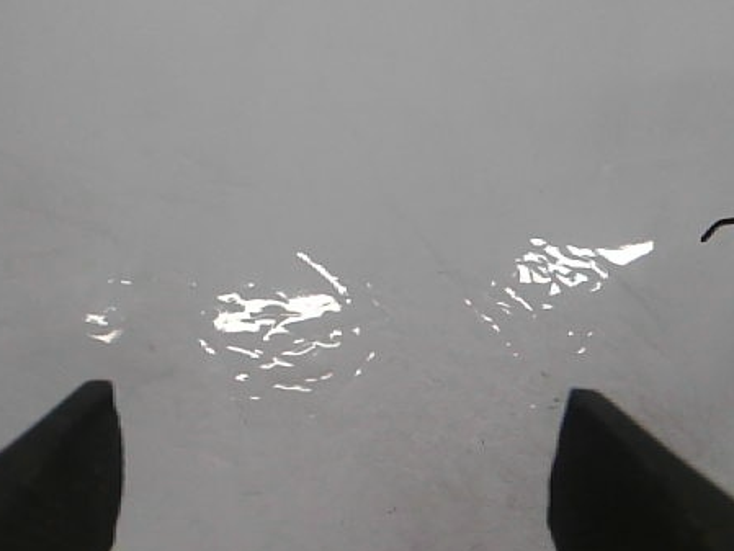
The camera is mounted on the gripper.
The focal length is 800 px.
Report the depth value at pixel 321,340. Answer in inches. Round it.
About 11in

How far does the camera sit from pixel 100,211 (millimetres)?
About 240mm

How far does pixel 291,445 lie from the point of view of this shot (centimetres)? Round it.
About 26cm

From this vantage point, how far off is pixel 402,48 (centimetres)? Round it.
About 28cm

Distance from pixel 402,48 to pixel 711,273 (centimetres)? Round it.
About 16cm

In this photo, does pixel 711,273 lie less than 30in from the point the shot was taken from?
Yes

